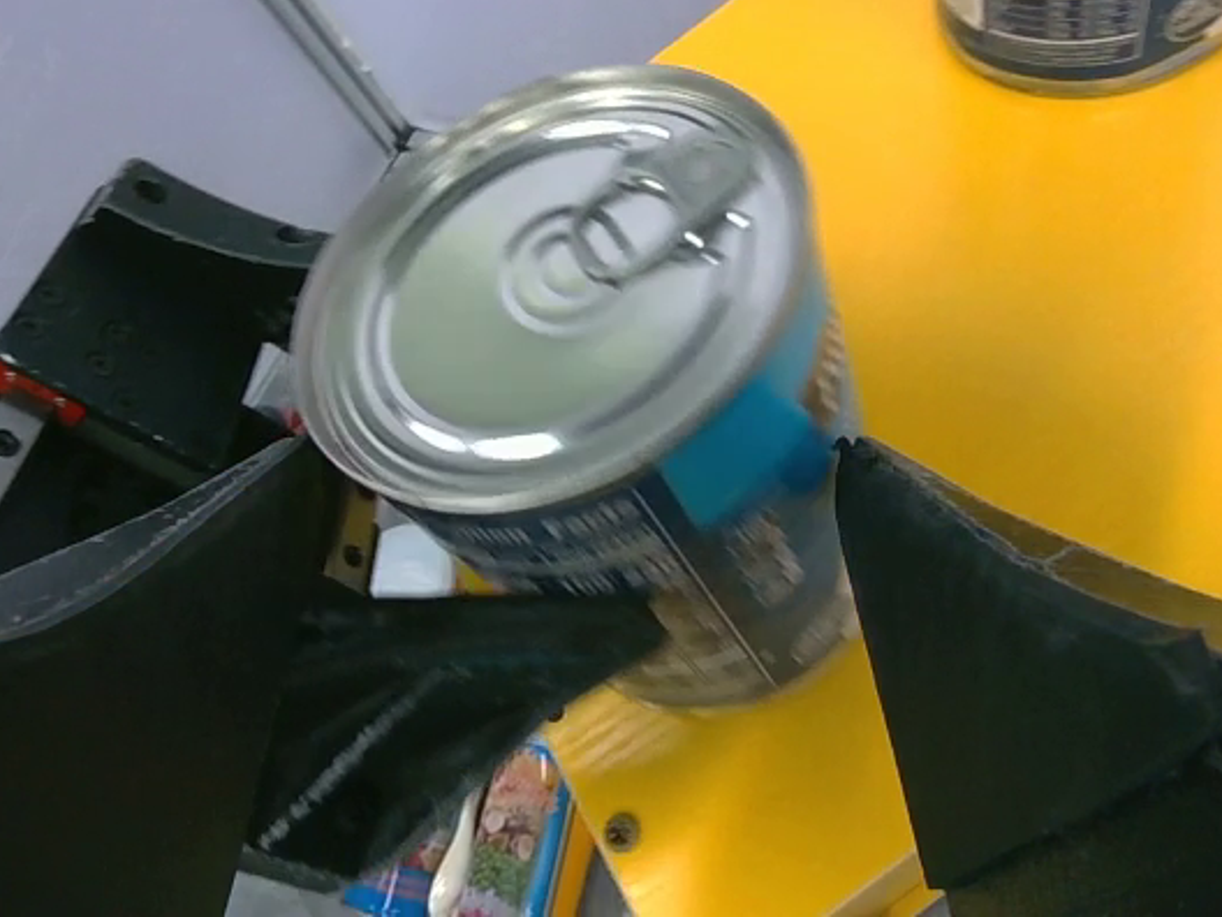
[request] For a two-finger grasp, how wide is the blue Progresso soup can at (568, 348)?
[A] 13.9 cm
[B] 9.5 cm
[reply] B
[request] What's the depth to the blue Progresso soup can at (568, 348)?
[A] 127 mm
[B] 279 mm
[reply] A
